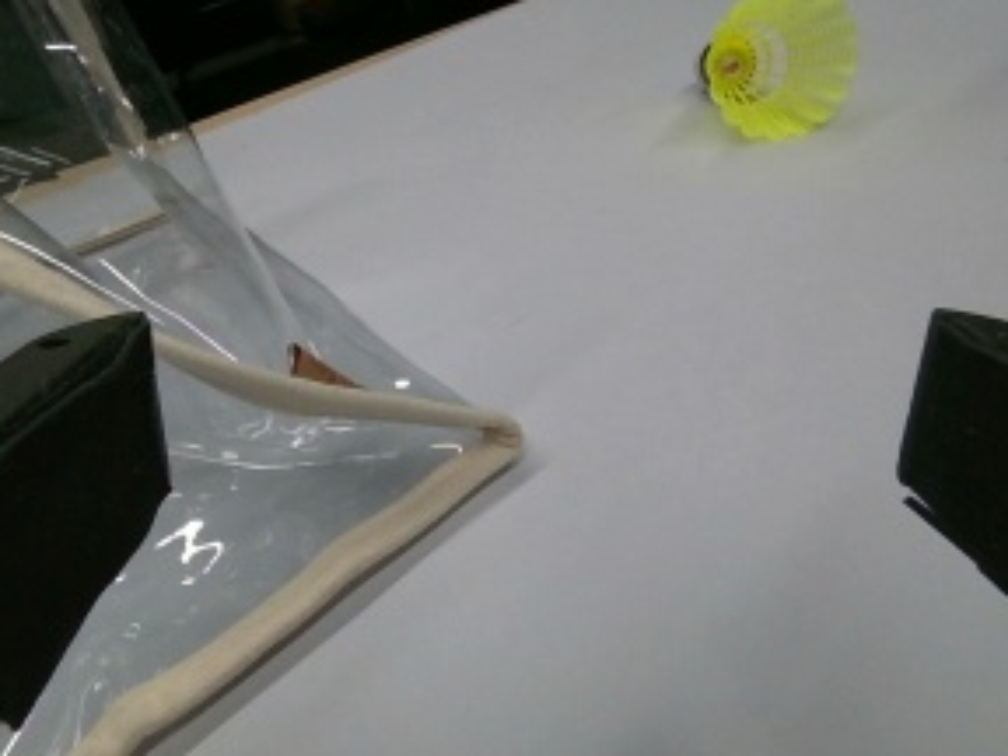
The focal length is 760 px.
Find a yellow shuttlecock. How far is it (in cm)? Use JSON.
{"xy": [782, 54], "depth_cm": 33.1}
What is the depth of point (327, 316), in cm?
26.0
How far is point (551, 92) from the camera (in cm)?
42.0
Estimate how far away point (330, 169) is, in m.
0.372
